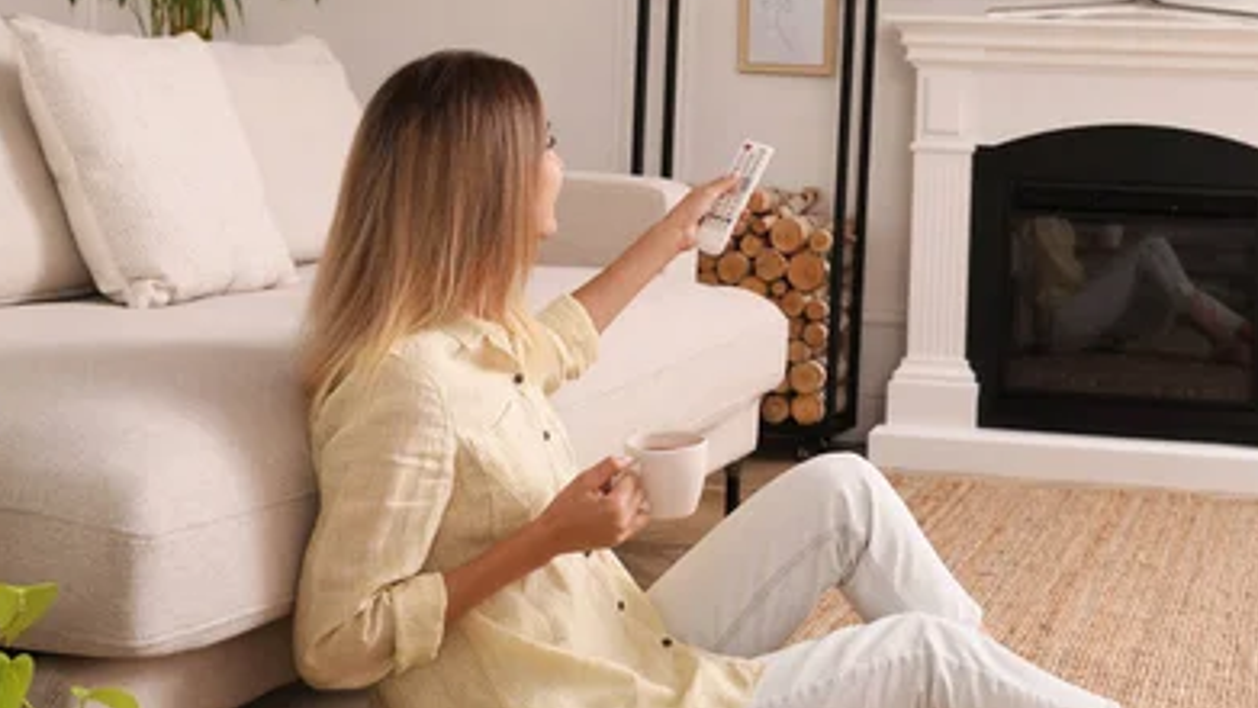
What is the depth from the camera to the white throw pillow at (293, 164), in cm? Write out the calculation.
Edge pixels: (232, 42), (314, 262)
Physical size parallel to the image plane: about 41.0 cm
Apparent size = sqrt((314 - 232)^2 + (262 - 42)^2) = 235 px
Focal length: about 1990 px
Distance = focal length * physical size / apparent size = 1990 * 41.0 / 235 = 347.2 cm
